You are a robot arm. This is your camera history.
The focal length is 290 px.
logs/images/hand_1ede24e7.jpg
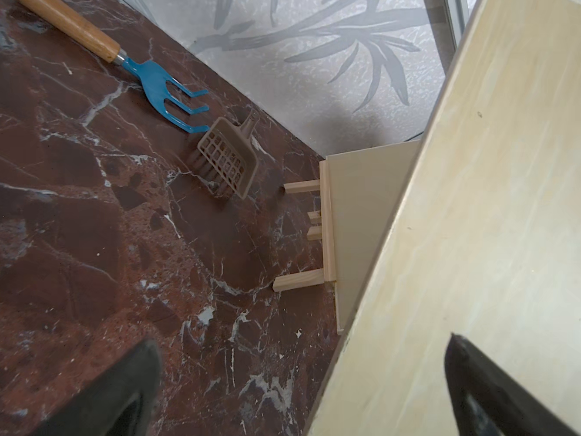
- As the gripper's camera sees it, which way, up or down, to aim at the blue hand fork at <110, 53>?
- up
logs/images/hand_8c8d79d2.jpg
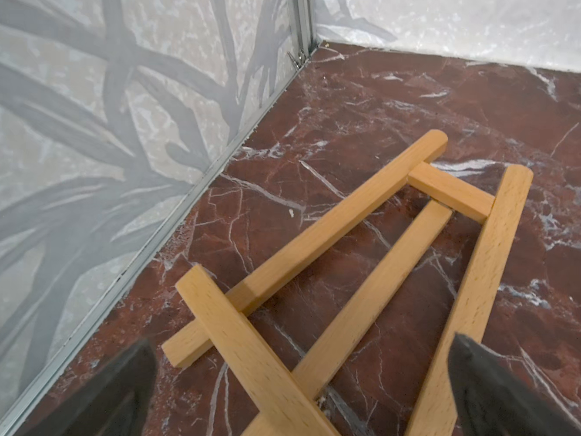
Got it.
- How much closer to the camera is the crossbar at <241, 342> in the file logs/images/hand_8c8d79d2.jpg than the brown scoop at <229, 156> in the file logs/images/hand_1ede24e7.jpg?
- 257 mm
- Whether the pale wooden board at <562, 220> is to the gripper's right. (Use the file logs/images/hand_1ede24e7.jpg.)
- yes
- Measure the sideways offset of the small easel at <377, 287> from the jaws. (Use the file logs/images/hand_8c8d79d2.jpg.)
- 55 mm to the right
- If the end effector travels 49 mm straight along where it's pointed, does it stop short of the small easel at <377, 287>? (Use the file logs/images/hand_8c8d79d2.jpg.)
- yes
